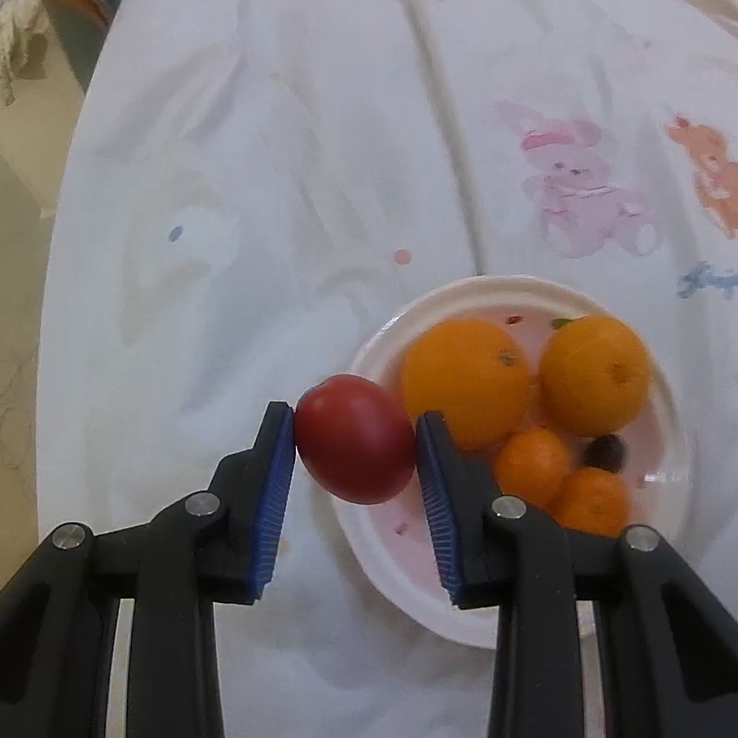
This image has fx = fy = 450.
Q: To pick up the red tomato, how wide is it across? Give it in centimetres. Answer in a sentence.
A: The red tomato has a width of 3 cm.
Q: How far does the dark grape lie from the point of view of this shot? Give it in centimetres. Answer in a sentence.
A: The dark grape has a depth from the camera of 21 cm.
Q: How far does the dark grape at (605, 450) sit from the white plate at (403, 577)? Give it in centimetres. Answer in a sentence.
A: In the real scene, the white plate and the dark grape are separated by 12 cm, point to point.
